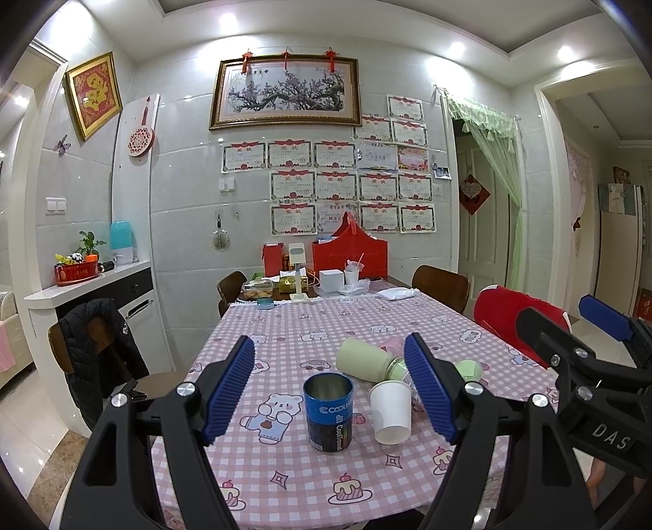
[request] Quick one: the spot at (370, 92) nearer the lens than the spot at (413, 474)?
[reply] no
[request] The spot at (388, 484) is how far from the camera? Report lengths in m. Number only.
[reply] 0.24
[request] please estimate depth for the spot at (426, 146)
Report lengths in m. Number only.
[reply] 1.53
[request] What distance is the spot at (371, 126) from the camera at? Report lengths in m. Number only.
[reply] 1.45
